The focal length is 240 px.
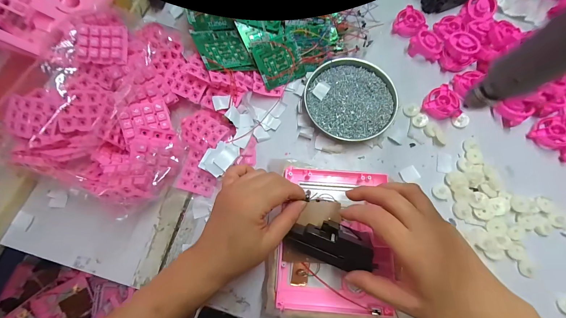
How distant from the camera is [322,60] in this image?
0.39m

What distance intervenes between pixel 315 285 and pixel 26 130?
402mm

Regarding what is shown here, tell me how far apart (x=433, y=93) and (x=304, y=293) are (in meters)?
0.34

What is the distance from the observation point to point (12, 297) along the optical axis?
0.87 metres

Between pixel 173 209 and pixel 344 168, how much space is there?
250 mm

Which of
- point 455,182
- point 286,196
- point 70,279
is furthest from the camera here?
point 70,279

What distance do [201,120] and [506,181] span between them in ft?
1.45

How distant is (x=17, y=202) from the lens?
34.0 cm

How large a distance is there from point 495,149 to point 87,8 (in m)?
0.65

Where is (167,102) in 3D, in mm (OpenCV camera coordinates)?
(-164, -81, 343)

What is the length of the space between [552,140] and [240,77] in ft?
1.54

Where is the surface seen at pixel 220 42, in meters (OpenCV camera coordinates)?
(-0.094, -0.176, 0.365)

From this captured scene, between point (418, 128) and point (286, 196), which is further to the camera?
point (418, 128)

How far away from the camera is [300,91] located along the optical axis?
1.295 feet

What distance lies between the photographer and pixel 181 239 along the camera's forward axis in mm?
332

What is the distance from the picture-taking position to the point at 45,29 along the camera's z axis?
1.195 ft

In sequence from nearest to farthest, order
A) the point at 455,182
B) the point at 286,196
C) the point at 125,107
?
the point at 286,196
the point at 125,107
the point at 455,182

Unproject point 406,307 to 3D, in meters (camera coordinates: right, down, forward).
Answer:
(0.105, 0.127, 0.207)

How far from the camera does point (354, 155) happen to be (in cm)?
36.3

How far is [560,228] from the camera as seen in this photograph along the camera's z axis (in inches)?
13.05

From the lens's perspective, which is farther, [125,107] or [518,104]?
[518,104]

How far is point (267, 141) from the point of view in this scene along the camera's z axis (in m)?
0.37

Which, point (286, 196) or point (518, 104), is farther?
point (518, 104)
